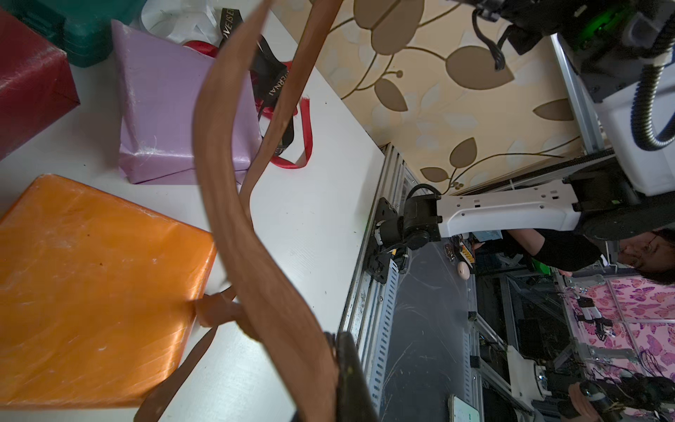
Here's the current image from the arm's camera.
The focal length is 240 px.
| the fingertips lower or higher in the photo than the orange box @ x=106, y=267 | lower |
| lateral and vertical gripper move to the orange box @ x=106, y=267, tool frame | left 17.5 cm and down 2.9 cm |
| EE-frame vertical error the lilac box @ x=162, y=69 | up 10.0 cm |
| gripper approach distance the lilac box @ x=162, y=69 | 21.8 cm |
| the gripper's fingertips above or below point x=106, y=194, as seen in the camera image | below |
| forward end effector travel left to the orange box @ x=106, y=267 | 7.9 cm |
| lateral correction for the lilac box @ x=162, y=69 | left |
